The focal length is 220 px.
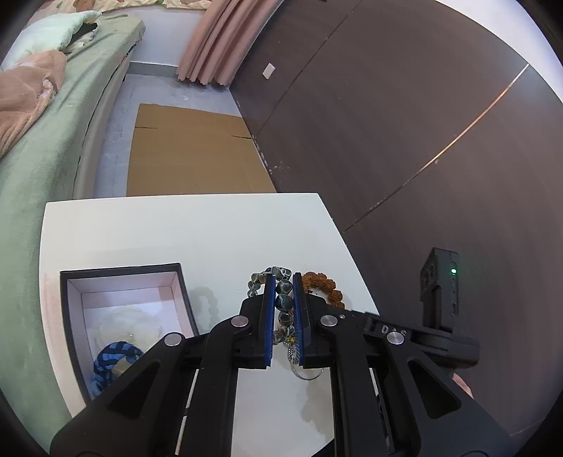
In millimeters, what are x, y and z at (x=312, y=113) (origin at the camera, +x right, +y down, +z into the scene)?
(136, -499, 859)

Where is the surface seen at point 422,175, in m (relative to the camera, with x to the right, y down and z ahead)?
(0.430, -0.153, 0.544)

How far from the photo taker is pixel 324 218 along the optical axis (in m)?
0.38

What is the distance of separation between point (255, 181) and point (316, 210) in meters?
0.70

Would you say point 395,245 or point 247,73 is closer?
point 395,245

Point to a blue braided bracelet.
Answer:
(113, 359)

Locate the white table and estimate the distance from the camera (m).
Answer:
(176,232), 0.225 m

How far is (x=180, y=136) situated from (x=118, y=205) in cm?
89.8

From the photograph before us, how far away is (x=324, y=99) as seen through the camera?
2.622 ft

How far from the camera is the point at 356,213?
745 millimetres

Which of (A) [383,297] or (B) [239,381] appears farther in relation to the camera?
(A) [383,297]

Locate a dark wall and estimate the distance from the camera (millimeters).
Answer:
[405,123], 563 millimeters

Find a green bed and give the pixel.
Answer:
(46, 148)

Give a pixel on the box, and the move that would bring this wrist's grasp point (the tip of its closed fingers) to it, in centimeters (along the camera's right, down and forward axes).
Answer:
[123,278], offset (-12.3, 0.6, 0.2)

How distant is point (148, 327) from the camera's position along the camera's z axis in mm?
156

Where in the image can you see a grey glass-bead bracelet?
[284, 306]

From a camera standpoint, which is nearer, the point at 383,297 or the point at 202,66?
the point at 383,297

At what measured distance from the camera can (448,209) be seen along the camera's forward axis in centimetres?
48.9

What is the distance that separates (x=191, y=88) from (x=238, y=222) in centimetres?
147.0

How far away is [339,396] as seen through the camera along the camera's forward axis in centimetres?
4.4

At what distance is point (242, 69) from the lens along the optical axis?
1292 millimetres

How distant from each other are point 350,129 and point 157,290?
0.79 metres

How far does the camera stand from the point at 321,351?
0.214 feet
